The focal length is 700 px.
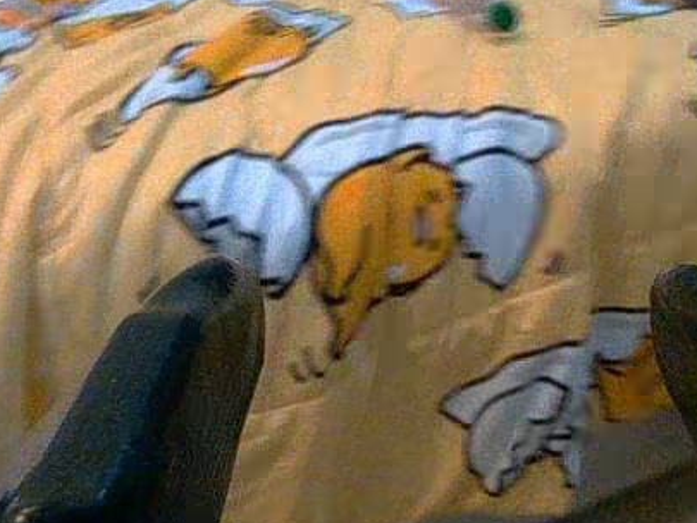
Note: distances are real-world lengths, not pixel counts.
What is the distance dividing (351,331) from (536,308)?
164 millimetres

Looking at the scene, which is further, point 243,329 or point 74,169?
point 74,169

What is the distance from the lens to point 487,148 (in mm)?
569

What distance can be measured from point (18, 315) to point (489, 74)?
1.376 feet

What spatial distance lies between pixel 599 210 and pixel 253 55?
0.342 meters

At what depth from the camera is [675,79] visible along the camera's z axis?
2.042 feet

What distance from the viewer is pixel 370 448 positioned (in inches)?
24.14

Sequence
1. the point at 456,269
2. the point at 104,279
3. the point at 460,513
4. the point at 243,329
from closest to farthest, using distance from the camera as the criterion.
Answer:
1. the point at 243,329
2. the point at 104,279
3. the point at 456,269
4. the point at 460,513

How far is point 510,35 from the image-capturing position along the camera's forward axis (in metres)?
0.673

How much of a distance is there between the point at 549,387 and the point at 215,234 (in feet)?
1.041

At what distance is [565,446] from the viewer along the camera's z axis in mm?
643

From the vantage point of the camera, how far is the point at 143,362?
0.235ft

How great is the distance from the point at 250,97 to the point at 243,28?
0.126 meters

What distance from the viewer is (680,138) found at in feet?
2.002

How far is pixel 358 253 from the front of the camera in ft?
1.766

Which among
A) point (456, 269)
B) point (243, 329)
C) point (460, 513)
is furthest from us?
point (460, 513)

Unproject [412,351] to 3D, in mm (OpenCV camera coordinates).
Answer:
(53, 76, 591)

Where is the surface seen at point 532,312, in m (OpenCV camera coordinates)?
(0.158, 0.044, 0.595)

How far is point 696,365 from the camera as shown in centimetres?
8.9

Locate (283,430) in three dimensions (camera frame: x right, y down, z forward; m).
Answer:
(-0.051, 0.133, 0.564)

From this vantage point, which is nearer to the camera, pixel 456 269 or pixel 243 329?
pixel 243 329

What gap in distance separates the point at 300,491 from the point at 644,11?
59.8 centimetres

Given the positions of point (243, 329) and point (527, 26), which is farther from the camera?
point (527, 26)
